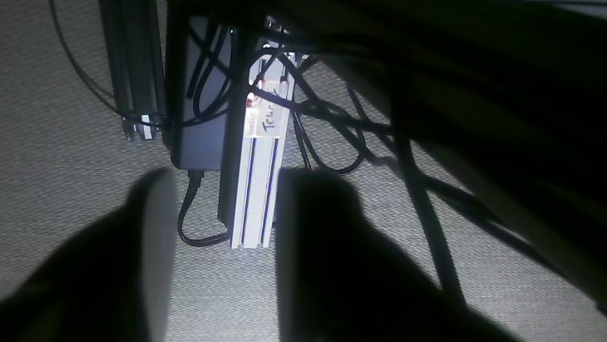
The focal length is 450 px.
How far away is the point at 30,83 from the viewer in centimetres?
59.4

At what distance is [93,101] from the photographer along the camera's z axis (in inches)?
24.72

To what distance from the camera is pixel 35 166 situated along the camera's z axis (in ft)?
2.122

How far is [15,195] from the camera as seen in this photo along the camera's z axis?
659 mm

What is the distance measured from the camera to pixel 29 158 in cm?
63.9

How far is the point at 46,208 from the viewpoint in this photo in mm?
681

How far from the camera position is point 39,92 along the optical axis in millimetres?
603
